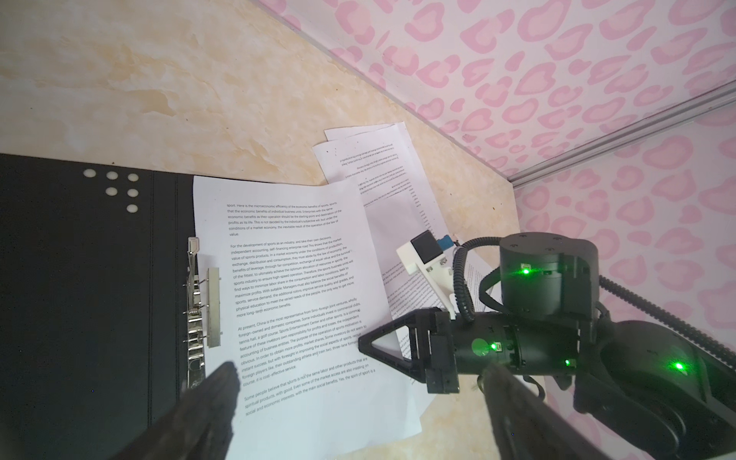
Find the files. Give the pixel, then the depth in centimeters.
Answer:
(303, 279), 32.3 centimeters

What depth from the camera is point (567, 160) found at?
2.321 ft

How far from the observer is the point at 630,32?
440 mm

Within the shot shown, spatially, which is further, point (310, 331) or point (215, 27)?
point (215, 27)

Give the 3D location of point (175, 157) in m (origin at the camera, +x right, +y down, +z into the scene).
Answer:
(-0.196, -0.072, 0.276)

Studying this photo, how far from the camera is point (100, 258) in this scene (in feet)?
0.728

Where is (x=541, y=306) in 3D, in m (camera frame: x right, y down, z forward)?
(0.155, 0.061, 0.217)

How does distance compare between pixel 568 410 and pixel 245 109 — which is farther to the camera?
pixel 568 410

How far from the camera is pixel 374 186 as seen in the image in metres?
0.438

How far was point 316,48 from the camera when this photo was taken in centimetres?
44.3

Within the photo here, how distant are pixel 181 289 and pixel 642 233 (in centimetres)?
88.8

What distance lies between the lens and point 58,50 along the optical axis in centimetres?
24.2

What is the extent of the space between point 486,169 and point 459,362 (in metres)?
0.597

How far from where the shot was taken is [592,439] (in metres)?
0.574

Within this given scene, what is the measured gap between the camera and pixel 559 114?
59.9 cm

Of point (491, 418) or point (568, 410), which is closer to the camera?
point (491, 418)

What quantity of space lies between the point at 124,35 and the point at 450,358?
0.456 metres

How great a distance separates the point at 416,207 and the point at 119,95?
432mm
